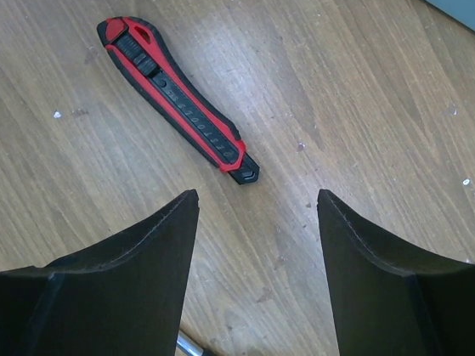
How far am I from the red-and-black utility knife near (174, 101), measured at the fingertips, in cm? 13.0 cm
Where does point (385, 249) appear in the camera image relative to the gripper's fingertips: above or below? below
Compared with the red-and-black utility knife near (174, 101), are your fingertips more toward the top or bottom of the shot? bottom
